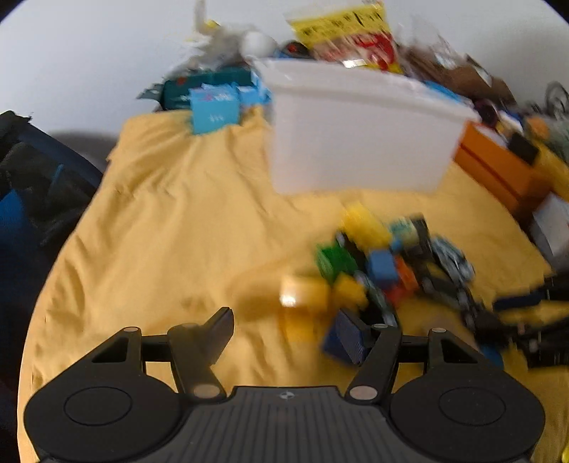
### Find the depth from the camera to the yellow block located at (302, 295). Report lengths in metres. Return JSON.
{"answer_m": 0.172}

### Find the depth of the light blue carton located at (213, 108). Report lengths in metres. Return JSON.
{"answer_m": 0.388}

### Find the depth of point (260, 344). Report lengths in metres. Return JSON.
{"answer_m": 0.176}

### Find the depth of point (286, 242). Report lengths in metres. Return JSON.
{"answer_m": 0.242}

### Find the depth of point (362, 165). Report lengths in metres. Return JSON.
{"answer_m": 0.283}

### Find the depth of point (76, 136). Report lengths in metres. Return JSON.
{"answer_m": 0.626}

